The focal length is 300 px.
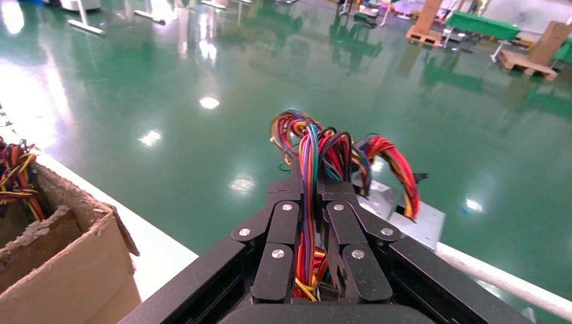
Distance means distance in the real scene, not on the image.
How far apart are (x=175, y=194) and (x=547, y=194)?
2.82m

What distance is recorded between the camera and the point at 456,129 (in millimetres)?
2990

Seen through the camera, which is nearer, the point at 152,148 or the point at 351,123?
the point at 152,148

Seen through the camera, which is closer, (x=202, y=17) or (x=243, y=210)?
(x=243, y=210)

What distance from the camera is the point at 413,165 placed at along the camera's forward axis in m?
2.36

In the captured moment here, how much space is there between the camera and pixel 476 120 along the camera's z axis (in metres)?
3.25

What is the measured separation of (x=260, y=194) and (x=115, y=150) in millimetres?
1004

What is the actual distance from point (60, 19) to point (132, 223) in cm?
415.7

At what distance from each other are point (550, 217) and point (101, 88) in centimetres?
365.4

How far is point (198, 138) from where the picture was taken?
2.16 metres

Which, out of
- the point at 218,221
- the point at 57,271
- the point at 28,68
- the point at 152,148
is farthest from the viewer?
the point at 28,68

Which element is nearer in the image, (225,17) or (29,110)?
(29,110)

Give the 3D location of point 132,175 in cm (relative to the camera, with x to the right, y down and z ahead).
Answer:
(-93.5, 6.4, 175.8)

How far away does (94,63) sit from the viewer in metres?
2.79

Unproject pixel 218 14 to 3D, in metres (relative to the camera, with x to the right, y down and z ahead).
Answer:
(-1.162, -2.501, 4.856)

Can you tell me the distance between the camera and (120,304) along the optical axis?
44.3 centimetres

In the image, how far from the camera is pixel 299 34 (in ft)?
15.42

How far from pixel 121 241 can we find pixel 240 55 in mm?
3470

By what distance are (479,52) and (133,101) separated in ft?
21.35

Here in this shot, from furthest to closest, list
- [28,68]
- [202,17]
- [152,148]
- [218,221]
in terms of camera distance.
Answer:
1. [202,17]
2. [28,68]
3. [152,148]
4. [218,221]

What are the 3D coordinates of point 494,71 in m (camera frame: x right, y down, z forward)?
(3.529, -1.607, 4.978)

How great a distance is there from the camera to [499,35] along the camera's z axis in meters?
5.00

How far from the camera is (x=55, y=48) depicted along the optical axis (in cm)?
289.6
